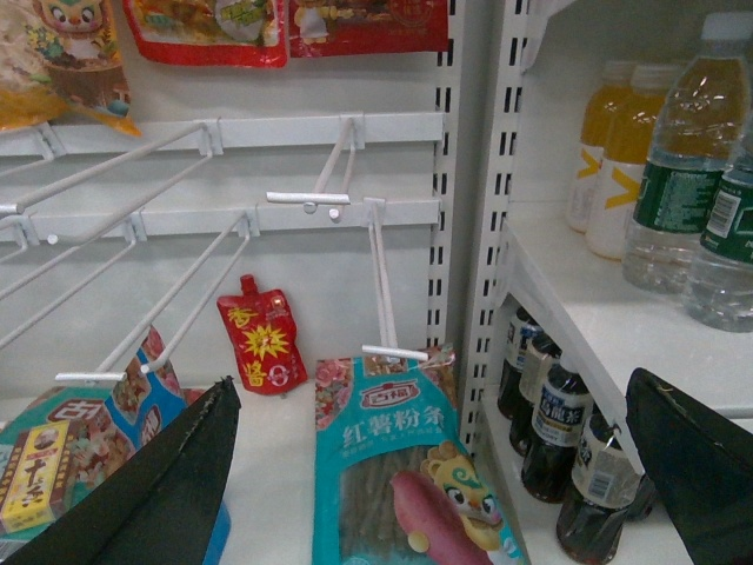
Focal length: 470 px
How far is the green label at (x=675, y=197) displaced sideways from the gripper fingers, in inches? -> Right 9.2 inches
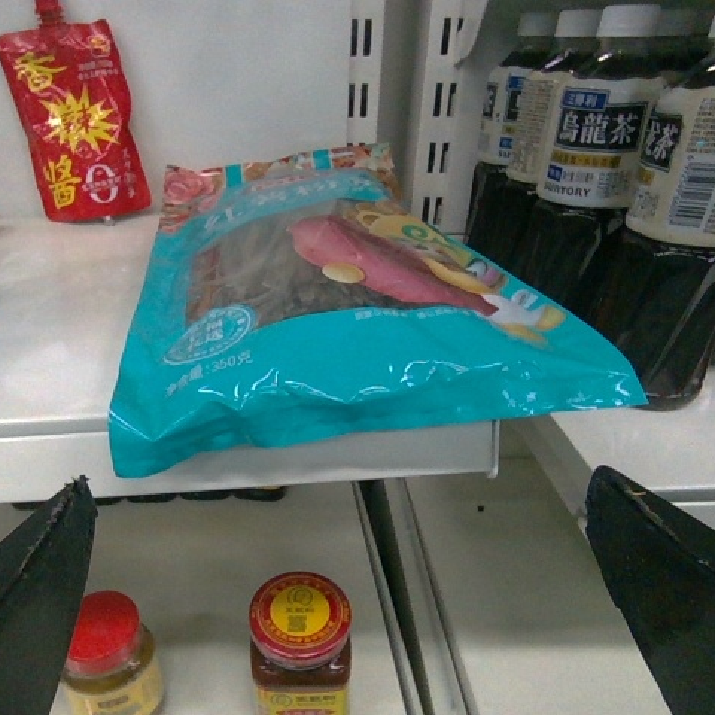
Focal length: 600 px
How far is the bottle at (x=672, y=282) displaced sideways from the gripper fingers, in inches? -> Right 7.9 inches
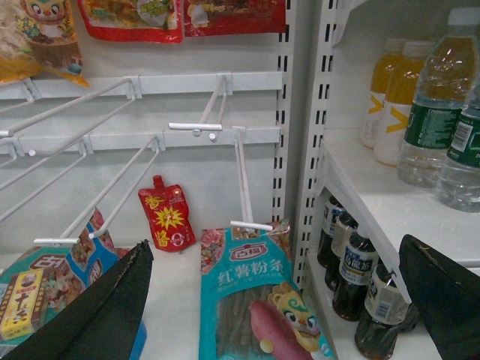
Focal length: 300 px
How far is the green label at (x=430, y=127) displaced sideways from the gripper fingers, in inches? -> Right 9.2 inches
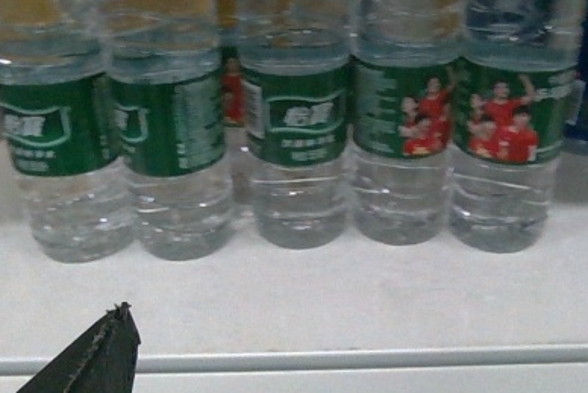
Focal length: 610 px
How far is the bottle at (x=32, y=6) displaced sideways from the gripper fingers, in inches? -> Left 6.1 inches
